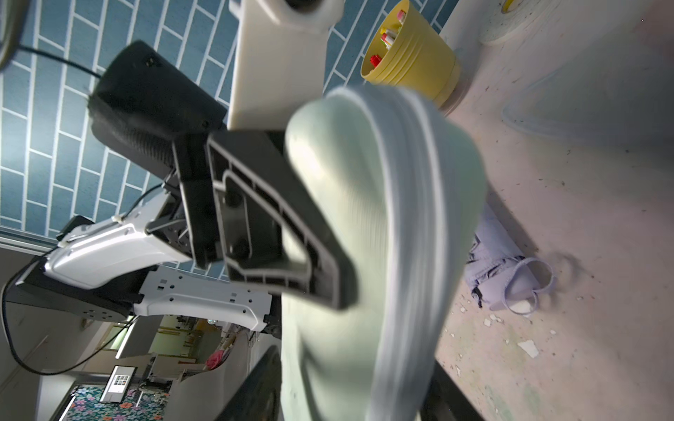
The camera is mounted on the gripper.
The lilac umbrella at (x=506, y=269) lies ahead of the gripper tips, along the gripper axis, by 0.13 meters.
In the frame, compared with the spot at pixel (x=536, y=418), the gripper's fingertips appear higher.
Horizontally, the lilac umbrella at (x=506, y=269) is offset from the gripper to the right.
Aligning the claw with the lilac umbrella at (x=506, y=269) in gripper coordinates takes 0.17 meters right and 0.06 meters down.
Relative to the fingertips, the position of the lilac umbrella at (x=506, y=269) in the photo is higher.
